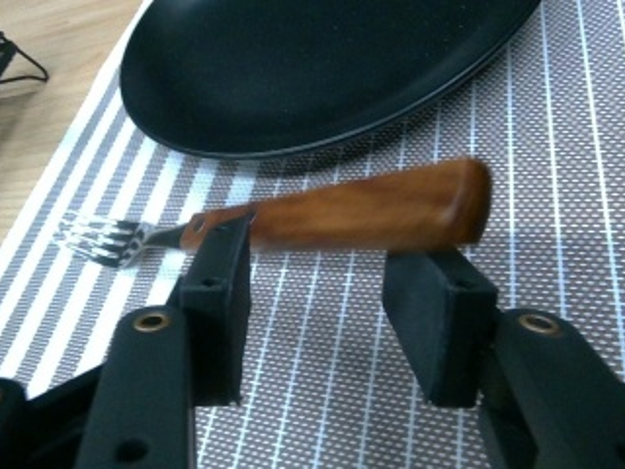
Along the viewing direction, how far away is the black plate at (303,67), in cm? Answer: 20.5 centimeters.
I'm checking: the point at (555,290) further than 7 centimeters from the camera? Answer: Yes.
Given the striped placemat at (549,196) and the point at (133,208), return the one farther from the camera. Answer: The point at (133,208).
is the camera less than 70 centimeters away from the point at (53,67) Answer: Yes.
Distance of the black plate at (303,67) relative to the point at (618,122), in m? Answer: 0.127 meters.
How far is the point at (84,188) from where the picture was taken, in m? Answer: 0.226 meters.
